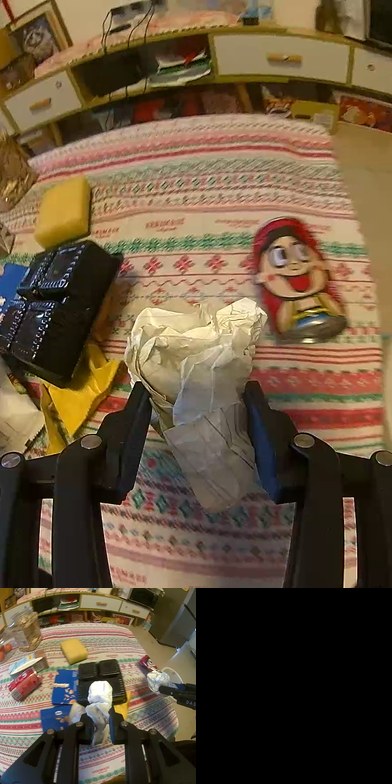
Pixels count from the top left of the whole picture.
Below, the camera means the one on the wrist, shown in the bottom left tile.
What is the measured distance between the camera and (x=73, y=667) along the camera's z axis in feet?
0.855

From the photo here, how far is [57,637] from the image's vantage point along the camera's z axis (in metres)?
0.306

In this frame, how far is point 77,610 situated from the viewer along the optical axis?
80.5 cm

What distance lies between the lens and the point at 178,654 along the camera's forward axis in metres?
1.185

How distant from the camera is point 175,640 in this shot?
103.4 centimetres

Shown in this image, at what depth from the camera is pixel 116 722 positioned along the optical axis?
0.259ft

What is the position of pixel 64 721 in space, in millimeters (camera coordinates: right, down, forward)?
(-68, 72, 172)

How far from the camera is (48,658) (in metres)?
0.255

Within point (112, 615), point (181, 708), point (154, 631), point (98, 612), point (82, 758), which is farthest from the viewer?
point (154, 631)

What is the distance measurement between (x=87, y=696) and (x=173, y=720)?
304mm

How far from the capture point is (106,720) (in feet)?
0.329

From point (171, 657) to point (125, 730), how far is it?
1479mm

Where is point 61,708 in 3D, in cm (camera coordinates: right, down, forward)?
(-7.7, 4.7, 18.3)

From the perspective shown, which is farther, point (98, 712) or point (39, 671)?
point (39, 671)

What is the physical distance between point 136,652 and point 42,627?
3.240 feet

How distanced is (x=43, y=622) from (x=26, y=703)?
0.976 m

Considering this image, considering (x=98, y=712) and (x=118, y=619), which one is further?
(x=118, y=619)
